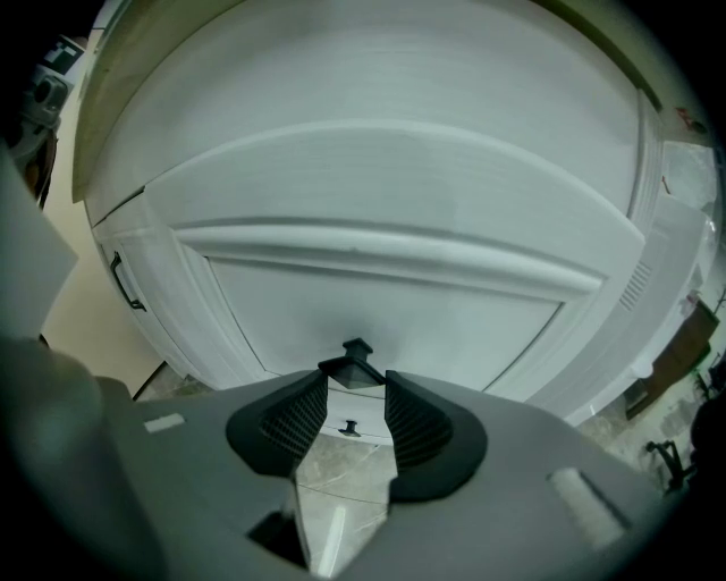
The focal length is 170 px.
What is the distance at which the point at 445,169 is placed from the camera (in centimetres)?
5.0

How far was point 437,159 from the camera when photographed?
0.049 metres

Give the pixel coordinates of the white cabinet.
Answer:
[194,329]

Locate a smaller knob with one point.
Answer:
[351, 427]

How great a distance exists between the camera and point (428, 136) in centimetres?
4.5

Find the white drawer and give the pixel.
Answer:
(374, 285)

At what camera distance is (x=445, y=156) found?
47mm

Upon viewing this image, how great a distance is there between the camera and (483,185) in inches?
1.95
